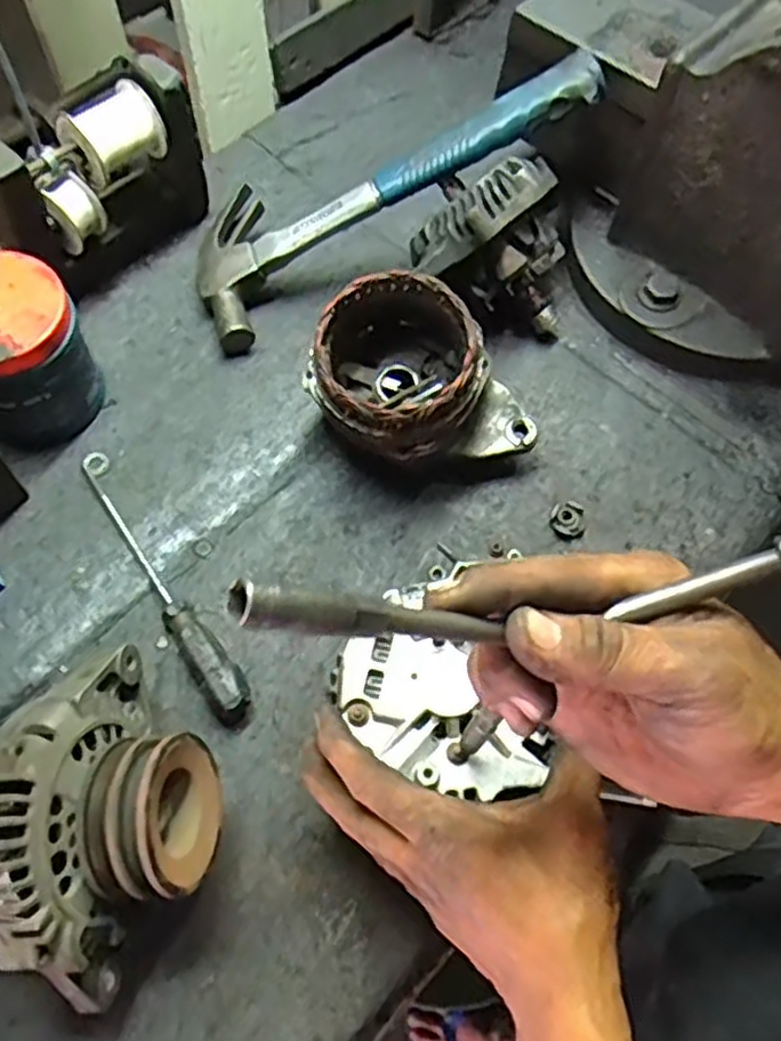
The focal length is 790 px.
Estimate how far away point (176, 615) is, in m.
0.52
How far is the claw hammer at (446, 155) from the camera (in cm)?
60.3
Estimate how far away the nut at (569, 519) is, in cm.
56.9
